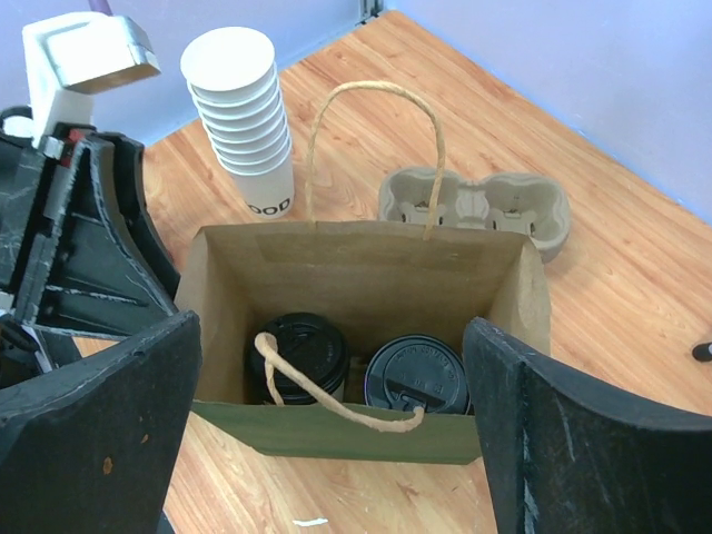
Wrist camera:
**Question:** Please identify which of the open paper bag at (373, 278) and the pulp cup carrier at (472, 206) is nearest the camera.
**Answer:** The open paper bag.

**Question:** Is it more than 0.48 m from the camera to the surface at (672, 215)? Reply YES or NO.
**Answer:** YES.

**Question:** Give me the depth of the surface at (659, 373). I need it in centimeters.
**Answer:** About 51.9 cm.

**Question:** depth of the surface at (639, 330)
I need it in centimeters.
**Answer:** About 54.3 cm.

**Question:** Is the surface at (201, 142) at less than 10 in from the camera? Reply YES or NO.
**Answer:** NO.

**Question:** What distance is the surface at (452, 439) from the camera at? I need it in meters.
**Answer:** About 0.327 m.

